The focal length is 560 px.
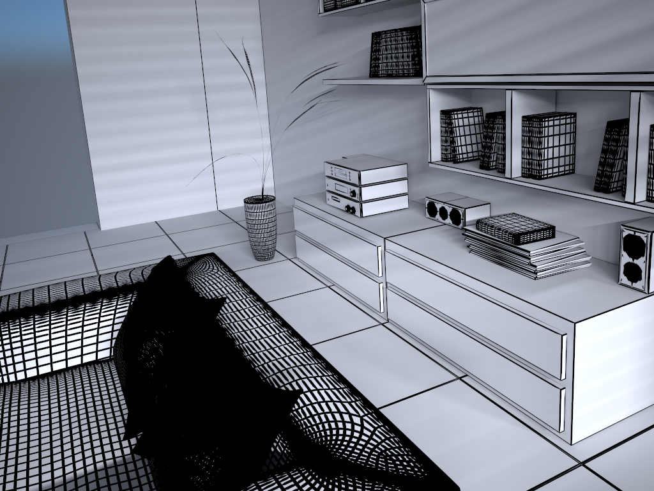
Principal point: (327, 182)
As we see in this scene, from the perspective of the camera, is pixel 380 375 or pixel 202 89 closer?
pixel 380 375

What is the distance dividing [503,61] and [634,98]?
0.58 meters

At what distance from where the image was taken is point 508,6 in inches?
86.7

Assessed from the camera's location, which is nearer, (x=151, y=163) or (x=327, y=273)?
(x=327, y=273)

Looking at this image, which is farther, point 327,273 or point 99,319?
point 327,273

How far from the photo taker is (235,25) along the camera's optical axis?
17.3 ft

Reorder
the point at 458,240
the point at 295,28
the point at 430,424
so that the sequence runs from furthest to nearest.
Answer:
1. the point at 295,28
2. the point at 458,240
3. the point at 430,424

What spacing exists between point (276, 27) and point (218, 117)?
1.00 meters

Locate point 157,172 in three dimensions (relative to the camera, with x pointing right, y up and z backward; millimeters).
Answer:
(-1549, 96, -5142)

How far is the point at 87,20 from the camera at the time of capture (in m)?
4.69

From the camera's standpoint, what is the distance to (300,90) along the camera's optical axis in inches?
188

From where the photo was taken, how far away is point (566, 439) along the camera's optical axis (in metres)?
1.93

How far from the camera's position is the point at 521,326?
2009 millimetres

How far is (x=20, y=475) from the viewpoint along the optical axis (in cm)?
149

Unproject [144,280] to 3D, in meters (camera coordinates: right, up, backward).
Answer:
(-0.70, -0.38, -2.16)

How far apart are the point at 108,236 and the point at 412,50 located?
318 centimetres

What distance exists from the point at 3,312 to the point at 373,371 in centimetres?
146

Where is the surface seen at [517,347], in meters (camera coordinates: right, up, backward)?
(0.69, -0.60, -2.04)

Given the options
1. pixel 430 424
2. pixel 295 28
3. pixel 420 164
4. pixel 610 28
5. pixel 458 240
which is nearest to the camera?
pixel 610 28

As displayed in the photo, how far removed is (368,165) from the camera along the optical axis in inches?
128

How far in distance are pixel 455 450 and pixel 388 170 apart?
5.33ft

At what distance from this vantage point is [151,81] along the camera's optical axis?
4996 mm

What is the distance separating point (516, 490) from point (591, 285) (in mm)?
785
